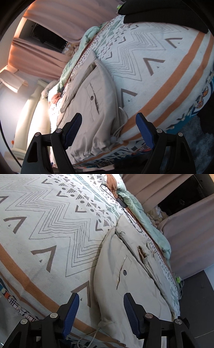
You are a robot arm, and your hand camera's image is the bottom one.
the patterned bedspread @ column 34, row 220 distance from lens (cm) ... 14
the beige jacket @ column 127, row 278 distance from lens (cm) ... 27
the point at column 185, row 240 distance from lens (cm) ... 142
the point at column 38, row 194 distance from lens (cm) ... 17
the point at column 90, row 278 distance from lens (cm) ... 18
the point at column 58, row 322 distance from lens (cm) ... 6
